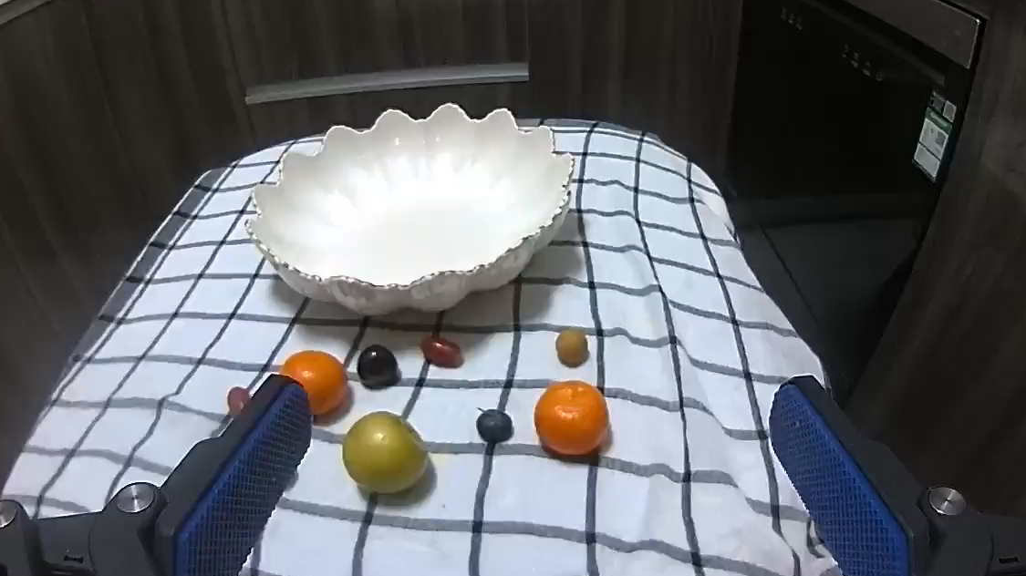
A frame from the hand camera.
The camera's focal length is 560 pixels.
### Determine whether the small orange @ (570, 416) is narrower than 6 cm. Write 1 for yes and 0 for no.
1

### What's the depth of the yellow-green round fruit @ (383, 453) in this frame? Answer in centimeters. No need to be exact. Number only.
27

### Compare the depth of the small orange @ (570, 416) and the white scalloped bowl @ (433, 210); which is closer to the camera?
small orange

